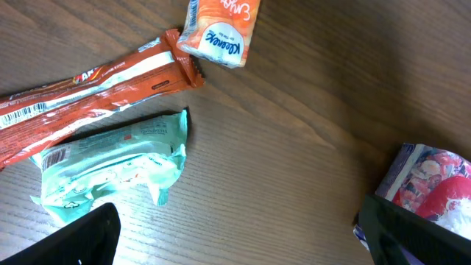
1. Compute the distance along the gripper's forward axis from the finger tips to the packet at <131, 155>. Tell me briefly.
2.8 inches forward.
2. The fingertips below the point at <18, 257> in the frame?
No.
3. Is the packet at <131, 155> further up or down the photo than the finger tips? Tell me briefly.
In the photo, the packet at <131, 155> appears further up.
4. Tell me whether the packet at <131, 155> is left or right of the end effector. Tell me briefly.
Left, that's it.
